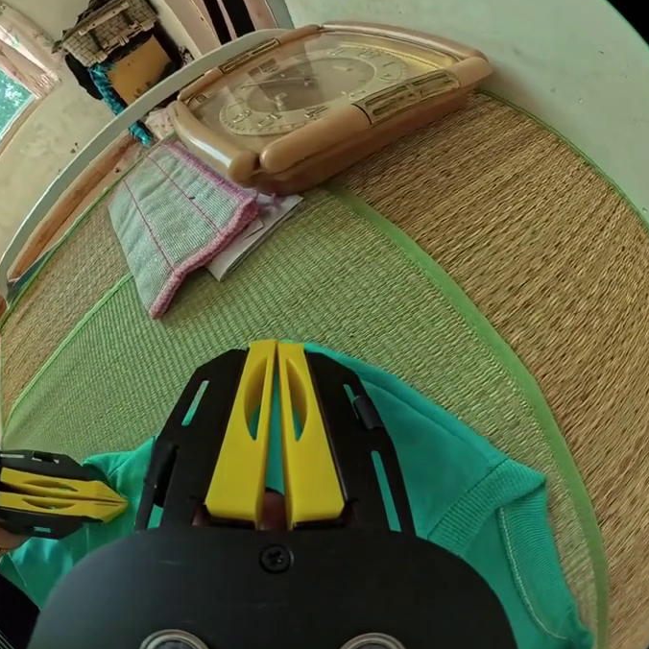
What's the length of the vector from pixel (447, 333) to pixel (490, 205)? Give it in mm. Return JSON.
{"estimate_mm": 114}
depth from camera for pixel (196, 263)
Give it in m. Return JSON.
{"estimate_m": 0.202}
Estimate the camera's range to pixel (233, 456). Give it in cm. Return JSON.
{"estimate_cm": 6.4}
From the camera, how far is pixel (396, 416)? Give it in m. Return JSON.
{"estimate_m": 0.140}
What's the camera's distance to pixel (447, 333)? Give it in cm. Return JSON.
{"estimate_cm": 15.9}
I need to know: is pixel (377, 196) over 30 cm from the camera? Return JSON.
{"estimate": false}
